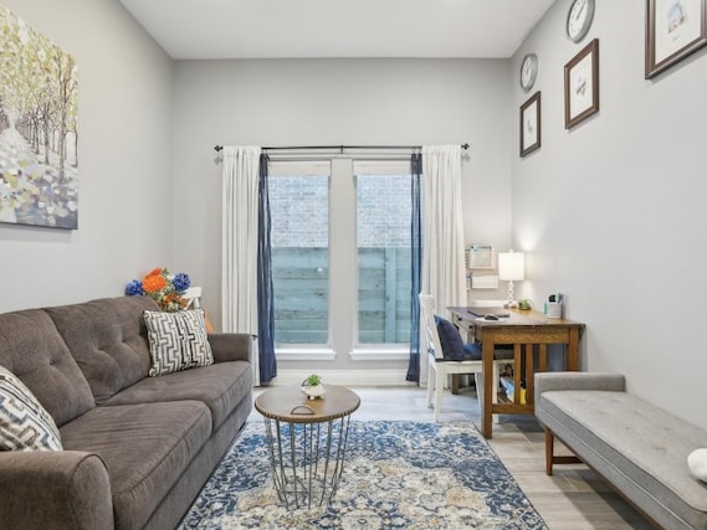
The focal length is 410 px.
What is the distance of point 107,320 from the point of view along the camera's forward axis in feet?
8.23

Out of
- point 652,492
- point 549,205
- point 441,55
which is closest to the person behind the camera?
point 652,492

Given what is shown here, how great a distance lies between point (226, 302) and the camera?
13.3 feet

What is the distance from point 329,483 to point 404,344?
2136 mm

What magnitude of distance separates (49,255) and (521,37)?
4.10 metres

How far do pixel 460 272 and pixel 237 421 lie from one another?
2.42m

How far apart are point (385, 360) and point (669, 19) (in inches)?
130

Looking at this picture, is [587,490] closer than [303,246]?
Yes

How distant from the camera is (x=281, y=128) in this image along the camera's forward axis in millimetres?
4154

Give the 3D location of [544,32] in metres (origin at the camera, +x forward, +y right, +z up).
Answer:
(3.42, 1.58, 1.92)

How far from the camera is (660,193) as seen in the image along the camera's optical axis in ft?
6.98

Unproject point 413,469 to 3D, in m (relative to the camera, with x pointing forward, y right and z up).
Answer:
(2.44, 0.35, -1.21)

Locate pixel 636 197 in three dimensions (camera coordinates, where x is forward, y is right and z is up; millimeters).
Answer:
(2304, 1578, 374)

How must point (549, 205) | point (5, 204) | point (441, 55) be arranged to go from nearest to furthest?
point (5, 204)
point (549, 205)
point (441, 55)

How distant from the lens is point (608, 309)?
256 cm

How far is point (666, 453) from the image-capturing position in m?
1.60

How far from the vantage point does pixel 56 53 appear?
244 centimetres

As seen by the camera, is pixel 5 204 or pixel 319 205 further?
pixel 319 205

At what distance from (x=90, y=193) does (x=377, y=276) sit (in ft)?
8.47

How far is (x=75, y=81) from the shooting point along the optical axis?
2618 millimetres

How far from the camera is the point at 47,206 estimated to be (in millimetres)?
2374

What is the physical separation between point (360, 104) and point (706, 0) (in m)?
2.79

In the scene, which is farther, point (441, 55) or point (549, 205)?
point (441, 55)
